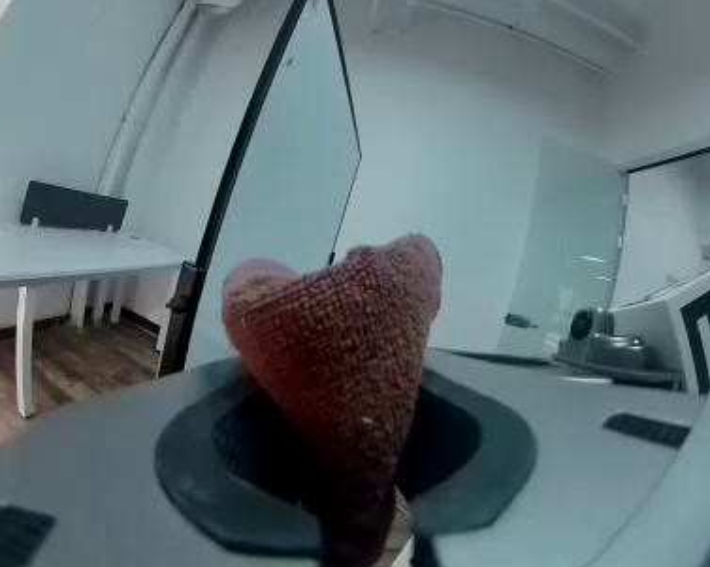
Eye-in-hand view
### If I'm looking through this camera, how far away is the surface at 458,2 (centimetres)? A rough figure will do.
about 141 cm

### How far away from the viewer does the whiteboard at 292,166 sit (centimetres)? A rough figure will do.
about 57 cm

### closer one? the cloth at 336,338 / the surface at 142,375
the cloth at 336,338

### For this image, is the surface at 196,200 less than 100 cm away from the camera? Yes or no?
no

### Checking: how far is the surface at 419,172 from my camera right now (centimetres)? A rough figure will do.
about 186 cm

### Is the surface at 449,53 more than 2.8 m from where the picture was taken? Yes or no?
no

